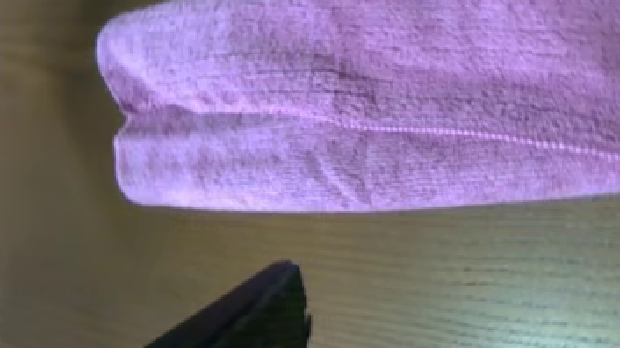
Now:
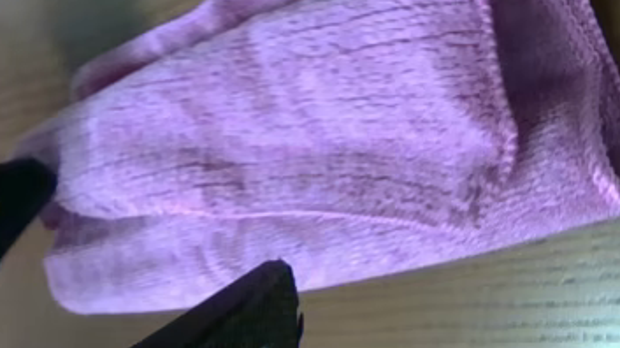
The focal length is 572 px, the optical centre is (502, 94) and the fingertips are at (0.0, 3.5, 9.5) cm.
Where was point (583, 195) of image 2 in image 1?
out of view
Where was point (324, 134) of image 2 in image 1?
[482, 63]
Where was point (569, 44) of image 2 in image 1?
out of view
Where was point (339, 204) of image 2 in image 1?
[497, 127]
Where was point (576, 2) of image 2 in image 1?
out of view
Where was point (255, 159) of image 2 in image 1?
[393, 77]
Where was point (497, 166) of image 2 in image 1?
out of view
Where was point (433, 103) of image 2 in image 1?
out of view
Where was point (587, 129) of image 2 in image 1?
out of view
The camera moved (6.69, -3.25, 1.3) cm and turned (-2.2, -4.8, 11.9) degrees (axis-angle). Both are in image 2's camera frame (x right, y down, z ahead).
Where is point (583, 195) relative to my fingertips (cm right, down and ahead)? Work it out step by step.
Same point in image 1: out of view, so can't triangulate
Depth ≈ 13.4 cm
Right of the camera = (x - centre x) · depth / focal length = (583 - 502) · 13.4 / 572 = 1.9 cm
Down from the camera = (y - centre y) · depth / focal length = (195 - 94) · 13.4 / 572 = 2.4 cm
From the fingertips = (right, down, depth) - fingertips = (1.9, 2.4, 13.4) - (0.0, 3.5, 9.5) = (1.9, -1.1, 3.9) cm
Between the fingers? no
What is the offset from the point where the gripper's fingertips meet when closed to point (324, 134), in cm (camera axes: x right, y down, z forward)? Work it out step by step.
Same point in image 1: (482, 63)
Lens distortion: small
Without the rotation = (482, 63) rotated by (2.2, 4.8, -11.9) degrees = (521, 41)
Disparity in x = 521 - 324 = 197 px
Pixels from centre = 521 - 502 = 19 px
Depth = (focal length · move right - pixels from centre · move ahead) / disparity = (572 · 6.69 - 19 · 1.3) / 197 = (3826.68 - 24.7) / 197 = 3801.98 / 197 = 19.3 cm
Right of the camera = (x - centre x) · depth / focal length = (324 - 502) · 19.3 / 572 = -6.0 cm
Down from the camera = (y - centre y) · depth / focal length = (134 - 94) · 19.3 / 572 = 1.3 cm
From the fingertips = (right, down, depth) - fingertips = (-6.0, 1.3, 19.3) - (0.0, 3.5, 9.5) = (-6.0, -2.2, 9.8) cm
Between the fingers? no
